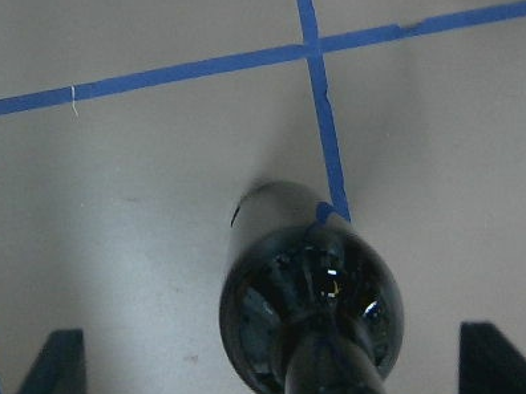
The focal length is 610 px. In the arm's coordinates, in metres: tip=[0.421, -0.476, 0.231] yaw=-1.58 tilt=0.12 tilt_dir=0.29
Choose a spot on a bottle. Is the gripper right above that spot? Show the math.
Bottle: at (308, 304)
Spot straight below the gripper: (261, 272)
Offset right in the picture: about 0.016 m
Offset up in the picture: about -0.008 m
Picture right, in the arm's axes = (cos(yaw), sin(yaw)) = (cos(-1.58), sin(-1.58)) = (-0.009, -1.000)
Picture up, in the arm's axes = (-sin(yaw), cos(yaw)) = (1.000, -0.009)
Move = offset right * picture right + offset up * picture up = 0.016 * (-0.009, -1.000) + (-0.008) * (1.000, -0.009) = (-0.008, -0.016) m
Goal = tip + move = (0.421, -0.476) + (-0.008, -0.016) = (0.413, -0.492) m
Length of the move = sqrt((-0.008)^2 + (-0.016)^2) = 0.018 m
Lined up (within 0.02 m)? 0.018 < 0.02, so yes
